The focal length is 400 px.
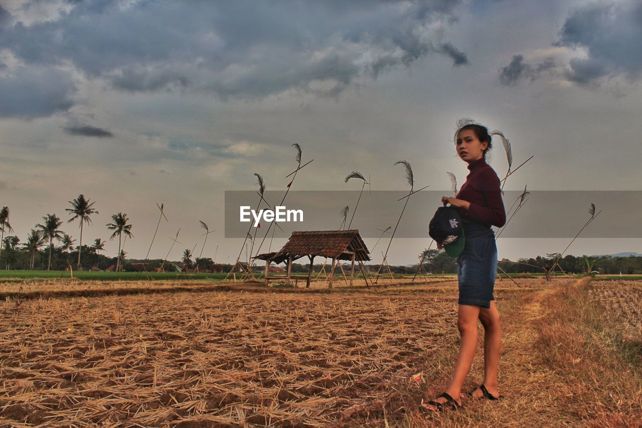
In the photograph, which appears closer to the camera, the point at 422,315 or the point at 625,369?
the point at 625,369

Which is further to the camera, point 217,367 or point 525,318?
point 525,318

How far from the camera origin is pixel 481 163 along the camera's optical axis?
285cm

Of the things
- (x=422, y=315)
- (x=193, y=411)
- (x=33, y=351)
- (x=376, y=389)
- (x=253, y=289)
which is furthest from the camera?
(x=253, y=289)

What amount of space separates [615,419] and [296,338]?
3555 millimetres

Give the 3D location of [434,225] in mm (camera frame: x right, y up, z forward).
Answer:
(746, -76, 2670)

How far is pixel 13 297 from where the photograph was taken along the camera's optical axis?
11469 millimetres

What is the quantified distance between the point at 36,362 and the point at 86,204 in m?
65.0

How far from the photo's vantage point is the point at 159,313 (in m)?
7.96

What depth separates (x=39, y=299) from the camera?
11383 millimetres

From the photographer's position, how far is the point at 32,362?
153 inches

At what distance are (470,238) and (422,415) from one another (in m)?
1.13

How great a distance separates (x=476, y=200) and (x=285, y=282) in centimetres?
2216

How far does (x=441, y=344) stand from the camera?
4.77 m

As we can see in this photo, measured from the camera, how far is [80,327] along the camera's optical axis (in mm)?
6000

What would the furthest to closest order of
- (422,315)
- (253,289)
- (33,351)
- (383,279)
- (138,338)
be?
(383,279), (253,289), (422,315), (138,338), (33,351)

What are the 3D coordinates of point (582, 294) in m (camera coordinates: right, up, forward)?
(7.96, -2.46, 12.34)

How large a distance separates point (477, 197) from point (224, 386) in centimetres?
232

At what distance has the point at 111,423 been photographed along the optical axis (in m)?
2.42

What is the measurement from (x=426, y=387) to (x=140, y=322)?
5.21 meters

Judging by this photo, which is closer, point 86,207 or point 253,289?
point 253,289

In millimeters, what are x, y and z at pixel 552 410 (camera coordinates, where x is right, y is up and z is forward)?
(1391, -1181, 2432)

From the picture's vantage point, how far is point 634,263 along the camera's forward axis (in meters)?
69.6
